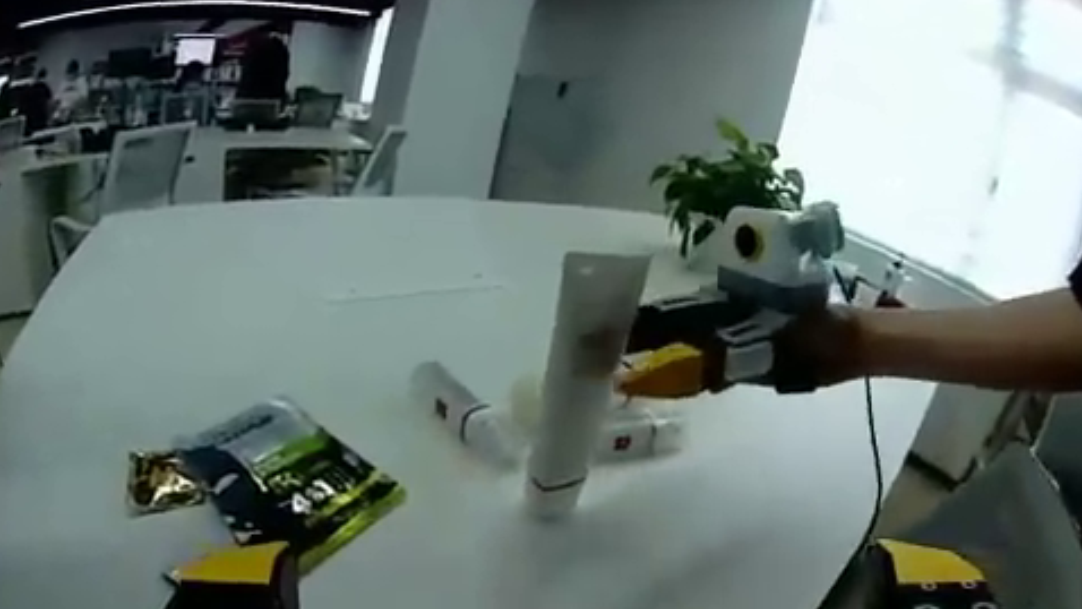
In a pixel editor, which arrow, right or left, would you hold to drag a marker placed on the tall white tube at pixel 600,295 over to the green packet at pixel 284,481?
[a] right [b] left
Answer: b
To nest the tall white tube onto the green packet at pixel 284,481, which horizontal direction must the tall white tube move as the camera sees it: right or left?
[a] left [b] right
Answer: a
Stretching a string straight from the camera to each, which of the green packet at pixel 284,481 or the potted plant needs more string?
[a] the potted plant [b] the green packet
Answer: a
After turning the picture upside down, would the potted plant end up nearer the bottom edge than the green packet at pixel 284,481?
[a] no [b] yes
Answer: b
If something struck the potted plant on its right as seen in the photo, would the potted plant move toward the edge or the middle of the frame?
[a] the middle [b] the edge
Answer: a
